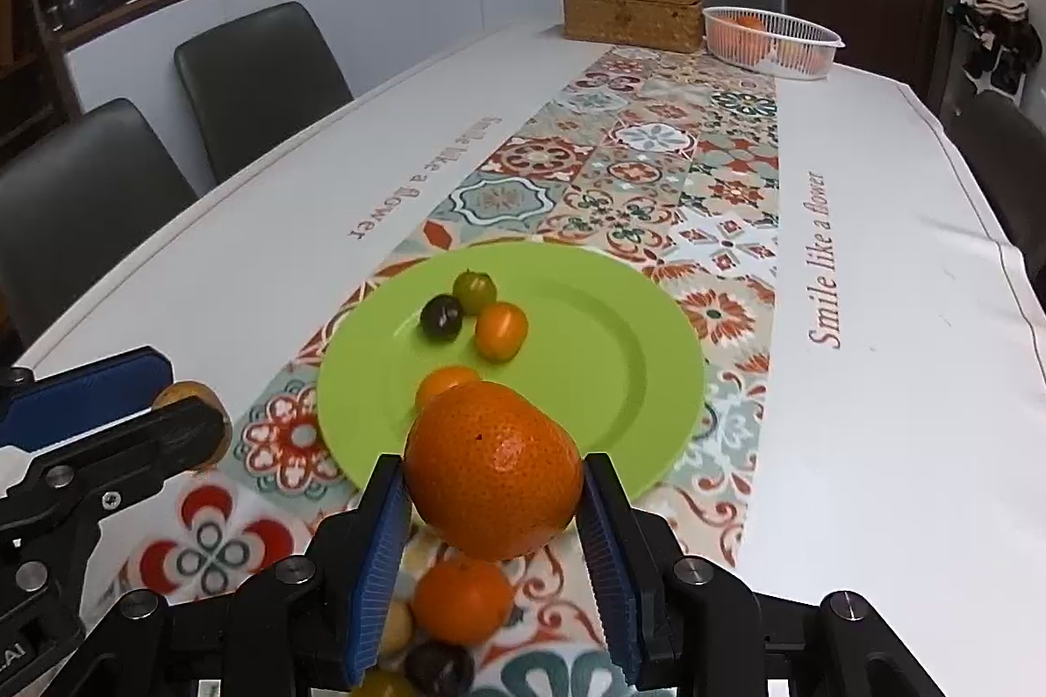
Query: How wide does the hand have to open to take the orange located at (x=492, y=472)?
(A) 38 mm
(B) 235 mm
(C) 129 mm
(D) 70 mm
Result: A
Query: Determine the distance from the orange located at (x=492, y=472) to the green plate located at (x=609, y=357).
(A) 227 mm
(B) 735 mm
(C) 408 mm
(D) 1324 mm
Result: A
